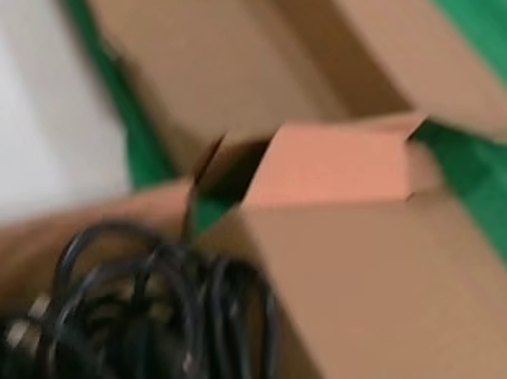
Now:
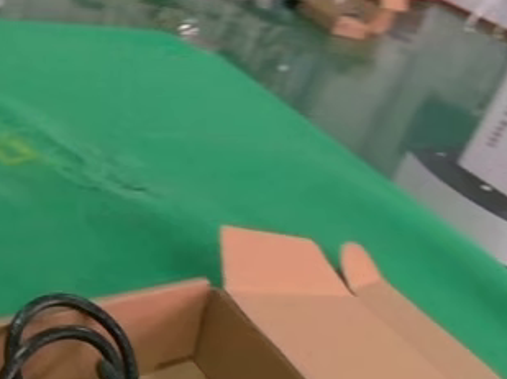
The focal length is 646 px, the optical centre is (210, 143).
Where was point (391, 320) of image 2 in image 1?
out of view
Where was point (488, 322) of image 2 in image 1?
[468, 7]
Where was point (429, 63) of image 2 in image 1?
out of view
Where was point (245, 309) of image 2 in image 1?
out of view
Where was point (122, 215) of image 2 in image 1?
out of view
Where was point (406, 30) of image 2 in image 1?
out of view
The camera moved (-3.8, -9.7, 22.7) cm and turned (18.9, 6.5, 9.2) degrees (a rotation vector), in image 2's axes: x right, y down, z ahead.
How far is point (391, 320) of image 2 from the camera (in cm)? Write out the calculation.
Match in image 1: out of view, so can't triangulate
Estimated depth ≈ 50.1 cm
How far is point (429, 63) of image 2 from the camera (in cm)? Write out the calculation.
Match in image 1: out of view, so can't triangulate
Estimated depth ≈ 482.6 cm
